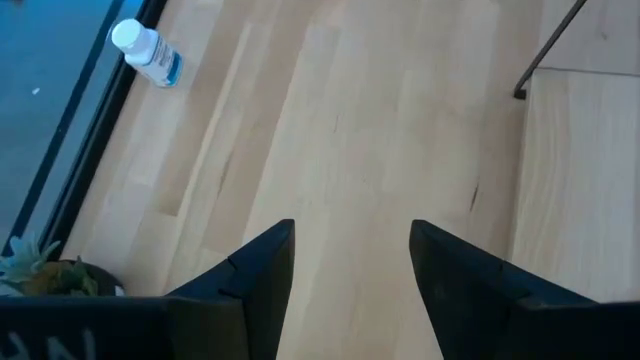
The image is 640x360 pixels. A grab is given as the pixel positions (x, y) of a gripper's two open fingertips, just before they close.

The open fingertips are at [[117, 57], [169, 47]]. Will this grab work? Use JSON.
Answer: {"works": true}

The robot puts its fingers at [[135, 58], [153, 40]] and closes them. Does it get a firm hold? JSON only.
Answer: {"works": false, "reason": "too_narrow"}

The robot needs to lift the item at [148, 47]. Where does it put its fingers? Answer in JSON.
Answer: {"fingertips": [[124, 70], [165, 28]]}

